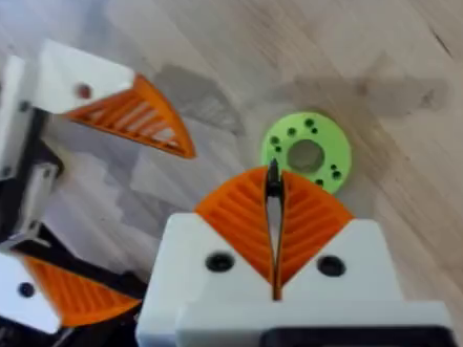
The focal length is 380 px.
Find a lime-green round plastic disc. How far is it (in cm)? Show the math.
Location: (304, 129)
Endpoints: (269, 129), (350, 164)
Apparent span = sqrt((350 - 269)^2 + (164 - 129)^2) = 88 px
Physical span: about 8.8 cm
Distance = focal length * physical span / apparent span = 380 * 8.8 / 88 = 38.0 cm
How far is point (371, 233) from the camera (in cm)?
13.6
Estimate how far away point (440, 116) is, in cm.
37.8
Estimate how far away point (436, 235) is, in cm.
40.2
